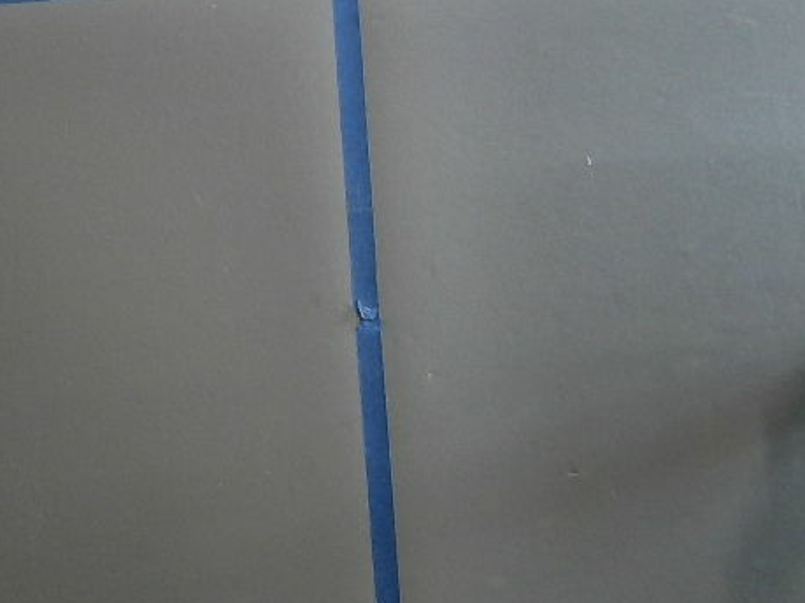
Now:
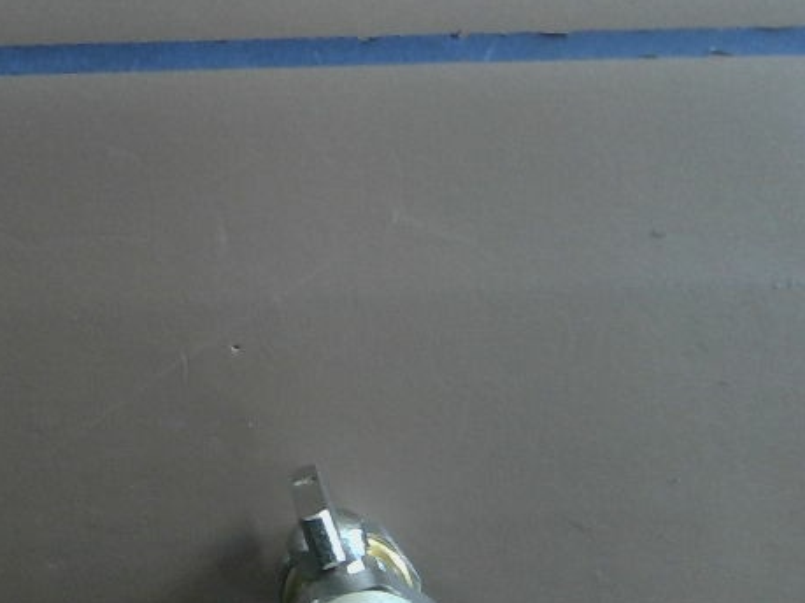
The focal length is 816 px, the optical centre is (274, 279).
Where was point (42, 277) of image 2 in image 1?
[683, 128]
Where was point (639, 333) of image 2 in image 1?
out of view
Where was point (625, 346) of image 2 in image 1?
out of view
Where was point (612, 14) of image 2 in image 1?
out of view
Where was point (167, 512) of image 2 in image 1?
[786, 316]
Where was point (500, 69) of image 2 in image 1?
out of view
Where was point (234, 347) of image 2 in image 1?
out of view
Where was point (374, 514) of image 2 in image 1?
out of view
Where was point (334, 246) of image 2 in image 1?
out of view
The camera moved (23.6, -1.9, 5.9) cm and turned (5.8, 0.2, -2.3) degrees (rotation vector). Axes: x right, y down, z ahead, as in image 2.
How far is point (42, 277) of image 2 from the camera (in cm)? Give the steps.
In image 1: (683, 128)
Lens distortion: small
Without the rotation = (683, 128) rotated by (-5.8, -0.2, 2.3) degrees = (678, 228)
Disparity in x = 678 - 42 = 636 px
Pixels from centre = 678 - 274 = 404 px
Depth = (focal length * move right - pixels from centre * move ahead) / disparity = (816 * 23.6 - 404 * 5.9) / 636 = (19257.6 - 2383.6) / 636 = 16874 / 636 = 26.5 cm
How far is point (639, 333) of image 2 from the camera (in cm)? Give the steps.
In image 1: out of view, so can't triangulate
Depth by eye: about 26.8 cm
